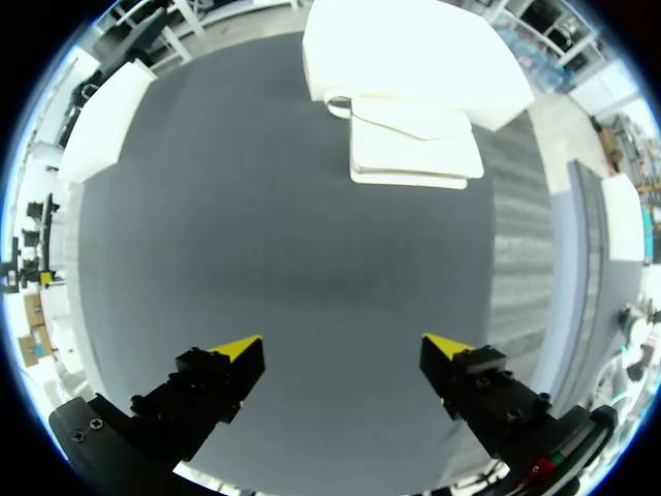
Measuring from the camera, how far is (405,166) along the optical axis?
0.257 metres

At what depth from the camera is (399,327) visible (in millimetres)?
320

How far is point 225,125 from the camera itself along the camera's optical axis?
31.9 cm

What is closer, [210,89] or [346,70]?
[346,70]

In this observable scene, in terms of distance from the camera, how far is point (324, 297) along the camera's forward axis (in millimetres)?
320

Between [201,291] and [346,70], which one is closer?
[346,70]

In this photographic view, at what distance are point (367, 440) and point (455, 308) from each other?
312 mm

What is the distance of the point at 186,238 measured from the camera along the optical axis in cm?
31.9

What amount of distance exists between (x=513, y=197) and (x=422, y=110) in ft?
0.819

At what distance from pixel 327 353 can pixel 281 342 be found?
0.075 m

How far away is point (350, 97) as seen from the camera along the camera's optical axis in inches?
11.78

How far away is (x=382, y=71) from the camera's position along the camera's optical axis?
0.796 feet

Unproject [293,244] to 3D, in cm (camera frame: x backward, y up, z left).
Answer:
(-32.0, 1.8, 7.0)

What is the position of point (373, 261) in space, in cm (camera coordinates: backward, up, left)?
(-32.0, -0.8, -4.7)

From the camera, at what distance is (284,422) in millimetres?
318

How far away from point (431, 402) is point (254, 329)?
13.61 inches
